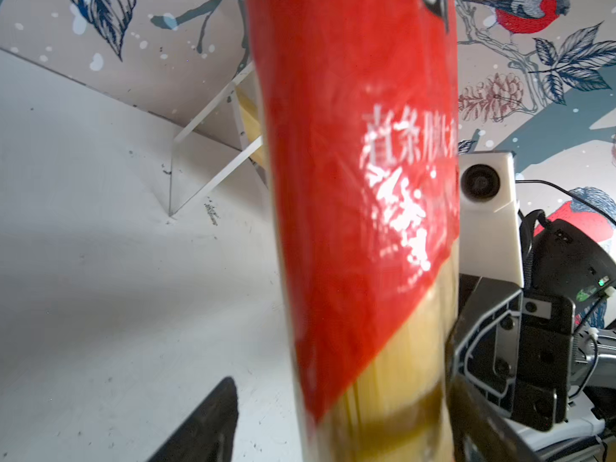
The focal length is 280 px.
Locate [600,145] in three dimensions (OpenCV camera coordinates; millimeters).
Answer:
(652, -179, 559)

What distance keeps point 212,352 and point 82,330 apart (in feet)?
0.448

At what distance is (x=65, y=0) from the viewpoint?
0.424 m

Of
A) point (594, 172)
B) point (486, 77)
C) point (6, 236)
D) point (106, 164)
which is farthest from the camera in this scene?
point (486, 77)

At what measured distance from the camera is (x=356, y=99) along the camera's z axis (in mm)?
56

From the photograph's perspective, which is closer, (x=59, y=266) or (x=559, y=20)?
(x=59, y=266)

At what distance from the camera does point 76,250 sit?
1.068ft

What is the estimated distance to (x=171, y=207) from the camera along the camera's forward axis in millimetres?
475

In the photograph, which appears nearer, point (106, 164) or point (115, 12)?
point (106, 164)

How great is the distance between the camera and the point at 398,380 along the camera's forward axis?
0.071m

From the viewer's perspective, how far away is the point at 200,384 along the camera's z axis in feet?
1.125

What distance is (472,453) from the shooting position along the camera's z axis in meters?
0.076

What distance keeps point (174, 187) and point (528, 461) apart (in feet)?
1.764

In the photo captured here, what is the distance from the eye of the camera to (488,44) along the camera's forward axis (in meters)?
0.654

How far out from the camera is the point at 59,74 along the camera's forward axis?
488mm

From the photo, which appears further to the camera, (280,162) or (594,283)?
(594,283)

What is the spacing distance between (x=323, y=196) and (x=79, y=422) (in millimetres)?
298

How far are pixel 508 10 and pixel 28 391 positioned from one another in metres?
1.014

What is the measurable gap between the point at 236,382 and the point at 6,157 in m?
0.333

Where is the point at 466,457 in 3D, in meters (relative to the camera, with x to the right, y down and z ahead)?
(0.046, 0.061, 0.079)

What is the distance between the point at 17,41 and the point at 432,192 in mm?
601

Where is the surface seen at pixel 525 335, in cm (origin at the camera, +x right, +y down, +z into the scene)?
(12.6, 5.6, 15.3)

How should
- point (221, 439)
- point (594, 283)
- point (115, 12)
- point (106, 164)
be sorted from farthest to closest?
point (115, 12) > point (106, 164) > point (594, 283) > point (221, 439)
